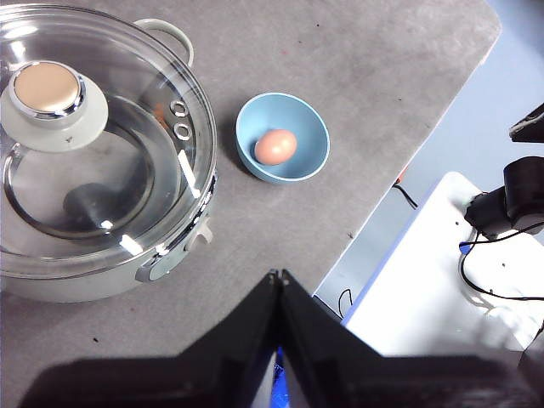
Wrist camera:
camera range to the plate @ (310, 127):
19.6 inches
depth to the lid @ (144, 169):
15.6 inches
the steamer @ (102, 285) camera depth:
12.8 inches
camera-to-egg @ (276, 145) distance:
18.8 inches
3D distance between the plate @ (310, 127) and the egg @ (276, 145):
2.2 inches
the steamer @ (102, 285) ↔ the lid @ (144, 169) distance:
5.0 inches
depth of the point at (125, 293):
16.2 inches
